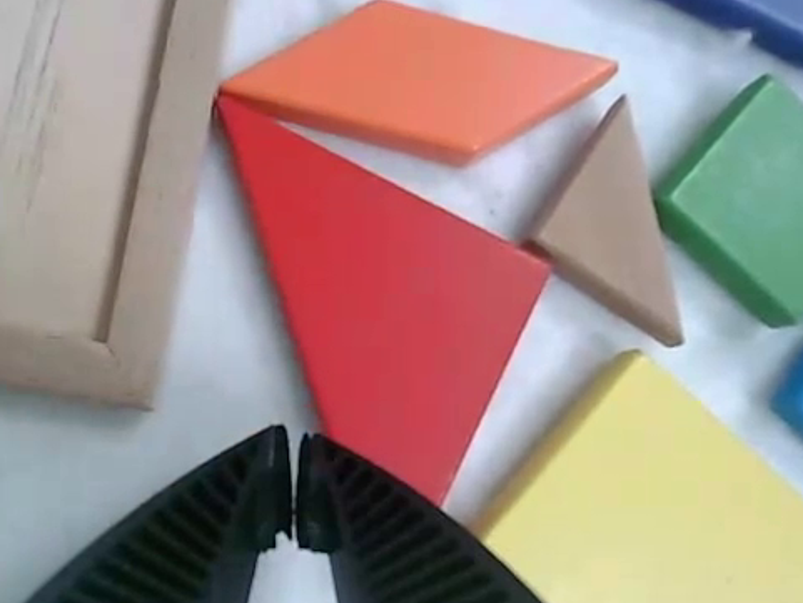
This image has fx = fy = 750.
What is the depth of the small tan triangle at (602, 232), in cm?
16.9
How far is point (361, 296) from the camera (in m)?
0.15
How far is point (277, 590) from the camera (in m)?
0.15
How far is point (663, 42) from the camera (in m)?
0.17
